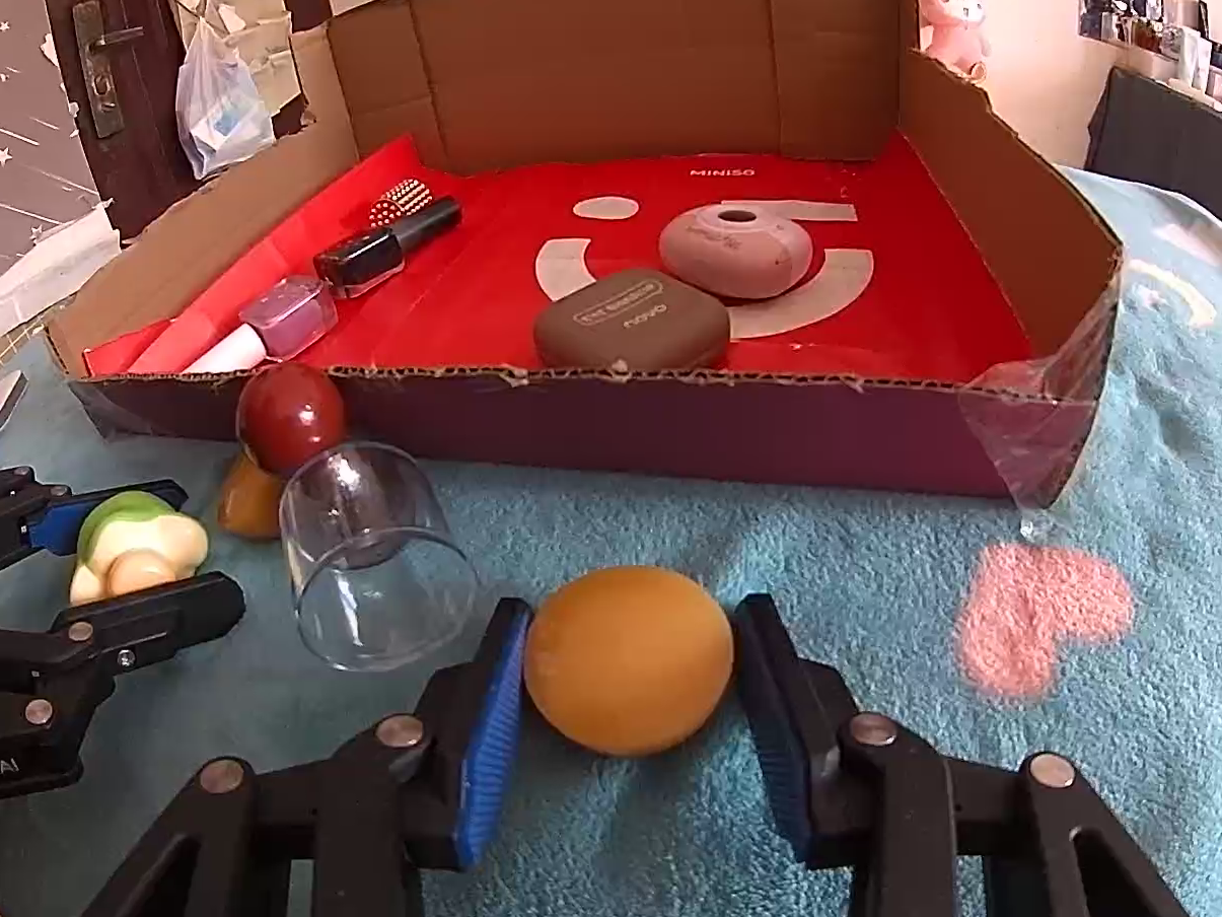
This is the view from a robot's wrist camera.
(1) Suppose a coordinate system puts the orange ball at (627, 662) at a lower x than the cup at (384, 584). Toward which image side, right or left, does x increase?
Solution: left
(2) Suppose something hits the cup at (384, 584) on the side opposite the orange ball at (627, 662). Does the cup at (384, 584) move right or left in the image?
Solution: right
